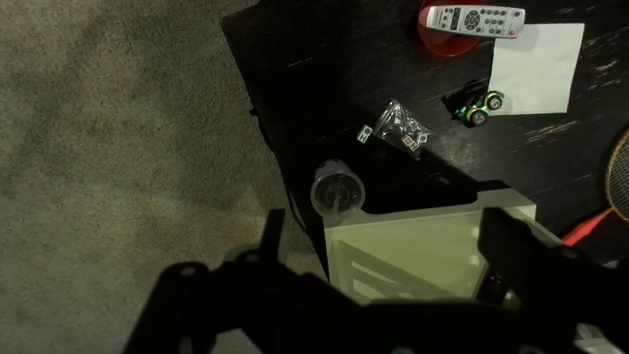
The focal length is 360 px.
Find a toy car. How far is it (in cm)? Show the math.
Location: (472, 113)
Edges: (465, 122), (496, 91)
Apparent size = √((496 - 465)² + (122 - 91)²) = 44 px
Actual size ≈ 7.8 cm
Distance = focal length × actual size / apparent size = 360 × 7.8 / 44 = 63.8 cm
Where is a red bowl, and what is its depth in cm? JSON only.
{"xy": [448, 44], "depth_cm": 65.6}
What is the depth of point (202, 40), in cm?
105.0
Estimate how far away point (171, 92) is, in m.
1.098
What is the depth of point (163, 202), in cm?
122.5
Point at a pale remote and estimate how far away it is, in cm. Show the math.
Location: (472, 20)
Edges: (420, 15), (523, 24)
Apparent size = √((523 - 420)² + (24 - 15)²) = 103 px
Actual size ≈ 16.7 cm
Distance = focal length × actual size / apparent size = 360 × 16.7 / 103 = 58.4 cm
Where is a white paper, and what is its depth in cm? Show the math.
Location: (536, 58)
Edges: (536, 24), (536, 113)
Apparent size = 113 - 24 = 89 px
Actual size ≈ 16.8 cm
Distance = focal length × actual size / apparent size = 360 × 16.8 / 89 = 68.0 cm
